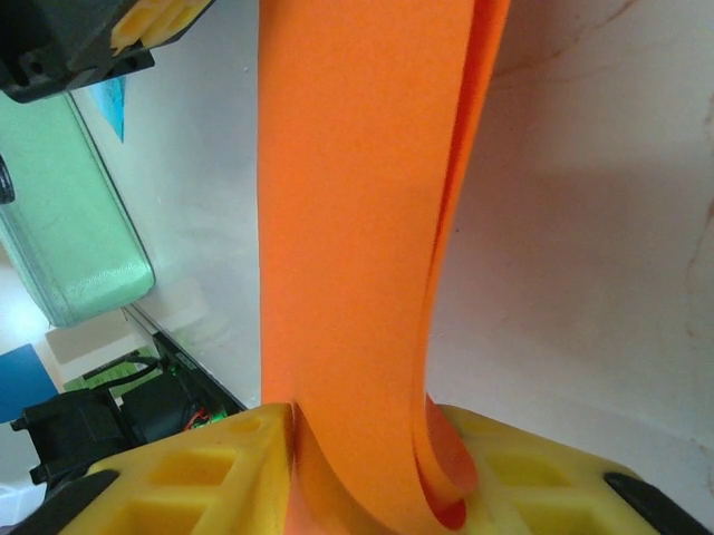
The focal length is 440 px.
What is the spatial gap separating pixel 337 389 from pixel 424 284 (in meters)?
0.028

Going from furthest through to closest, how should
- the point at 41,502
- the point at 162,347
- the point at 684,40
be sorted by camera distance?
1. the point at 162,347
2. the point at 41,502
3. the point at 684,40

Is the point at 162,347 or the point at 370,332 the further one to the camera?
the point at 162,347

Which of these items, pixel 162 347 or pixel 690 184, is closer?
pixel 690 184

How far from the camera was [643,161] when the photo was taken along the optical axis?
0.073 meters

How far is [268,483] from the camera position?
7.1 centimetres

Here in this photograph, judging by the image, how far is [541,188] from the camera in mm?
88

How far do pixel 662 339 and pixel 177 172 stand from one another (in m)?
0.240

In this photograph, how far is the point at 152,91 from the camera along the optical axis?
22.9 centimetres

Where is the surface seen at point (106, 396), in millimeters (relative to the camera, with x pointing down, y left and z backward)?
(120, 232, -406)

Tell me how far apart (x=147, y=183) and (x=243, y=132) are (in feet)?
0.542

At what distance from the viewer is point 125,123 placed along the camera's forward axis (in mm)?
287

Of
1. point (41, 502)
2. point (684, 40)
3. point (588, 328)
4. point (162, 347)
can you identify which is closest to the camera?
point (684, 40)

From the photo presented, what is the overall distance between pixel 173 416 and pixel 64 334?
34.6 centimetres

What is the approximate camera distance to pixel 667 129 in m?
0.069

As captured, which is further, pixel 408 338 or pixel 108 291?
pixel 108 291

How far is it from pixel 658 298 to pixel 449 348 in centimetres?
6.1

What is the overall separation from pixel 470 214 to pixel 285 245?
0.146 ft

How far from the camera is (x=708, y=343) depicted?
0.251 feet

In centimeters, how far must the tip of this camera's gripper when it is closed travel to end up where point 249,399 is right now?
25.8

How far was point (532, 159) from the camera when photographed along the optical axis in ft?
0.287

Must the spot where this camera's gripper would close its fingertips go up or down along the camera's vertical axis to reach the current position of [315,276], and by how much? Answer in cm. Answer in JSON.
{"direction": "up", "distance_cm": 3.2}

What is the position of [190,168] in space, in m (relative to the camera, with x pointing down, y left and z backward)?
(-0.052, 0.087, -0.232)

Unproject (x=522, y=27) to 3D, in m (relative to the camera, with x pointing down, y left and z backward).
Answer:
(-0.044, -0.030, -0.079)

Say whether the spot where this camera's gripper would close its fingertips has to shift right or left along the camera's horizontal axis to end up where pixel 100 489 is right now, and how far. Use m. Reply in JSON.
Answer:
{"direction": "left", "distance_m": 0.036}

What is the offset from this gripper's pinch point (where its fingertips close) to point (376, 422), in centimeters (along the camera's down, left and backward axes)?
(-0.9, -0.2, 2.5)

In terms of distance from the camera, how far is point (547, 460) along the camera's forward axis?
69mm
